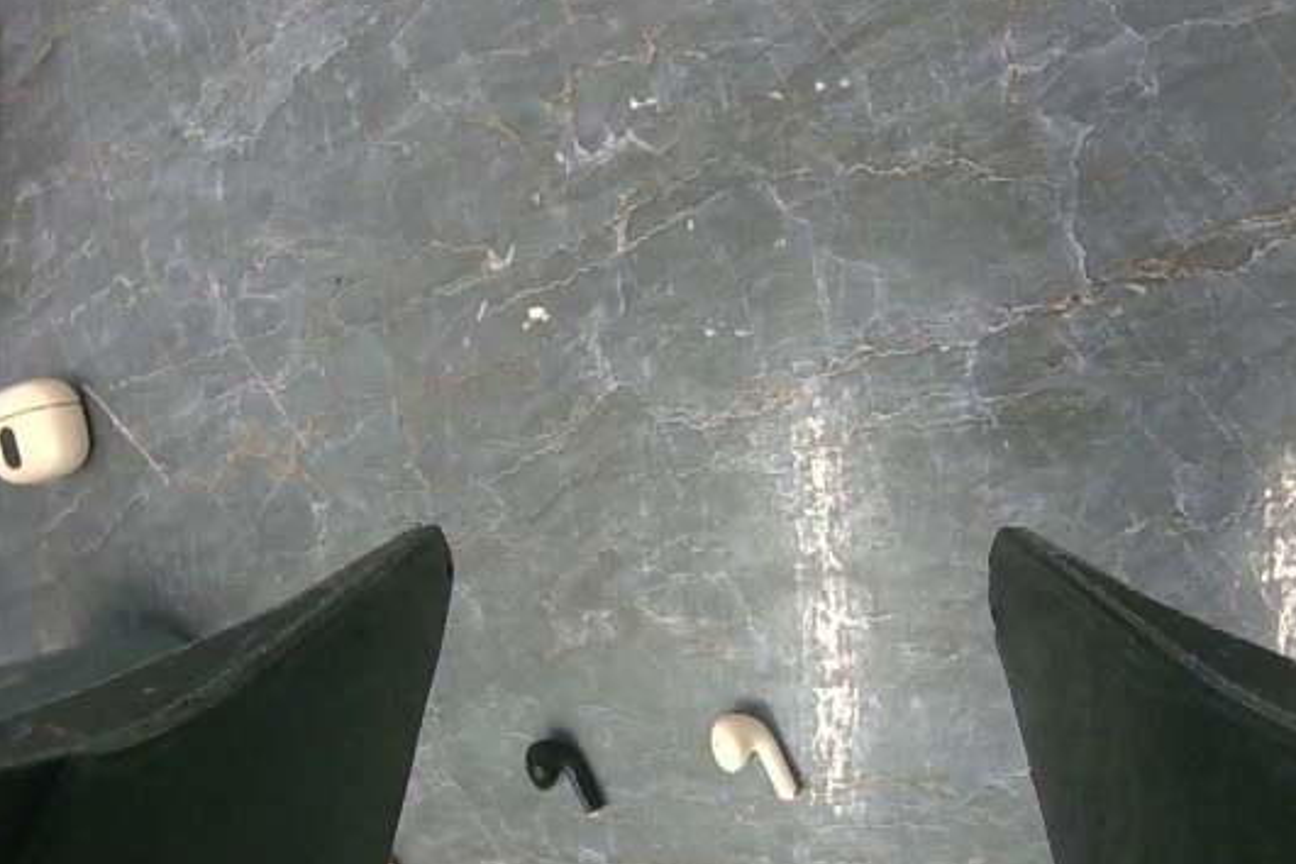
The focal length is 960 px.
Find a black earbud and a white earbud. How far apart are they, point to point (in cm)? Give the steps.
Black earbud: pixel (552, 757), depth ~ 31.9 cm
White earbud: pixel (743, 738), depth ~ 28.5 cm
Offset in the image plane ~ 6.6 cm
Depth offset = 31.9 - 28.5 = 3.4 cm
Total distance = sqrt(offset in the image plane**2 + depth offset**2) = sqrt(6.6**2 + 3.4**2) = 7.4 cm
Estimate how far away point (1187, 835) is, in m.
0.086
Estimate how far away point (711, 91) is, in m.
0.282
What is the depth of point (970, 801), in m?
0.266
